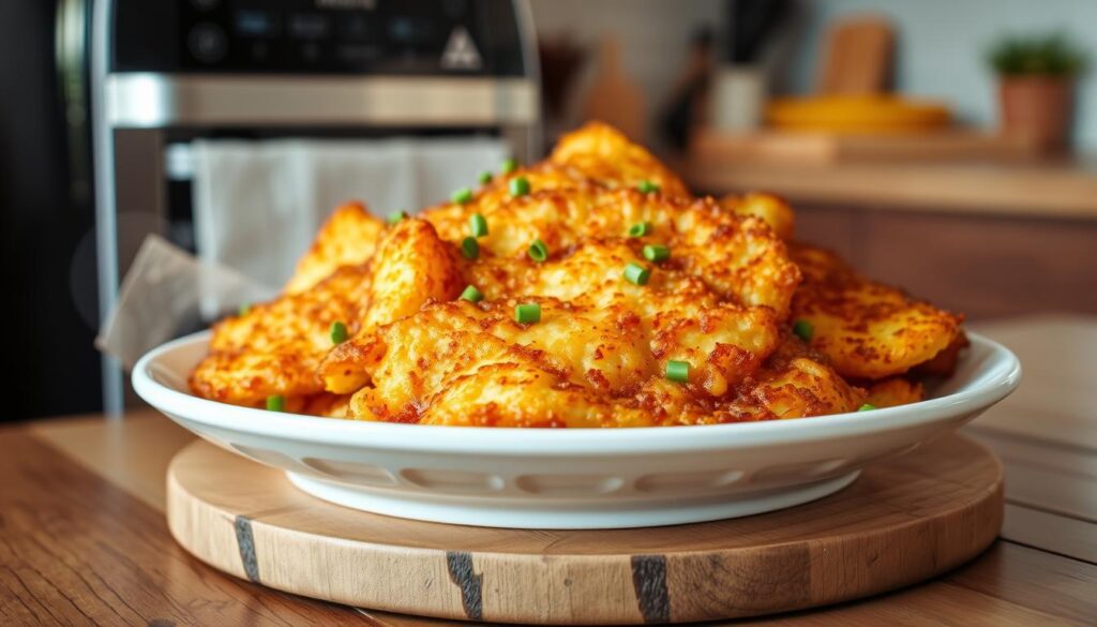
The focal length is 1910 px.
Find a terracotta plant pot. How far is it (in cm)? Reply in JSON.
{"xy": [1037, 108], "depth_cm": 257.0}
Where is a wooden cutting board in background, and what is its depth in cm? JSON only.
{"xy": [855, 148], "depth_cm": 243.6}
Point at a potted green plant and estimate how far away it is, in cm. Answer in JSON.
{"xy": [1037, 87], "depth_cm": 255.5}
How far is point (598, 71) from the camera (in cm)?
292.3
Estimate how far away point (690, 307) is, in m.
1.044
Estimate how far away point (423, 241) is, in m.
1.069
